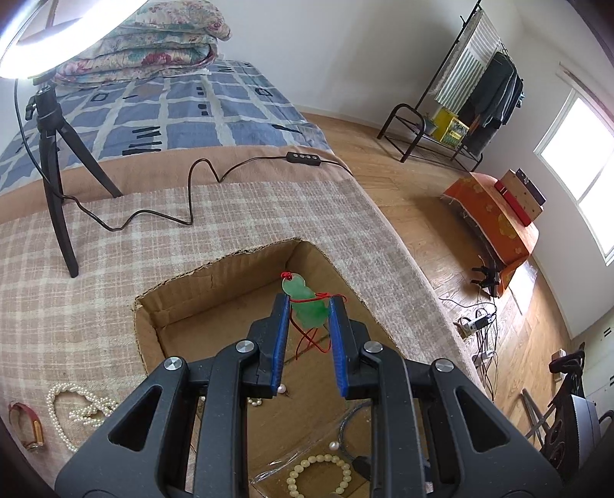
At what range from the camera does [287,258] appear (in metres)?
0.234

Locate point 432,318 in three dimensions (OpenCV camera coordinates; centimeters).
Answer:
(17.6, 10.9, 29.0)

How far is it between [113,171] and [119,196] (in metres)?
0.065

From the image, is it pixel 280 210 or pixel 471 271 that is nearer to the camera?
pixel 280 210

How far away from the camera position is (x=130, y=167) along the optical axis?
27.9 cm

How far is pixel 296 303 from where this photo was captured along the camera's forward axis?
12.1cm

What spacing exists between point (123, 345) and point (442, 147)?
2.882m

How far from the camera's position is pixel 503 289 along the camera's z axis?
1.028m

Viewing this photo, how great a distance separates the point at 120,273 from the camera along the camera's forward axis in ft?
0.631

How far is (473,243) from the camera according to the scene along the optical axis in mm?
1257

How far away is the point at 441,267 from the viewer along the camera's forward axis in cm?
96.2

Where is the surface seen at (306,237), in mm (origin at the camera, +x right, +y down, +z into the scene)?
(-2, -5, 315)

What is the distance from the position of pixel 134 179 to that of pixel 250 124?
316 millimetres

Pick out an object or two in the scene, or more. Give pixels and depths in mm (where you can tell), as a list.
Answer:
- green jade pendant [307,310]: 120 mm
- red-strapped watch [28,425]
- open cardboard box [172,283]: 153 mm

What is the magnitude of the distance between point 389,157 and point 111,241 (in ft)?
5.502

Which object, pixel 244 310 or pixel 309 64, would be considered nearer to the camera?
pixel 244 310

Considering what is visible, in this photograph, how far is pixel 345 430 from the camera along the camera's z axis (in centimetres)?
16.9

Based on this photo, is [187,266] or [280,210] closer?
[187,266]
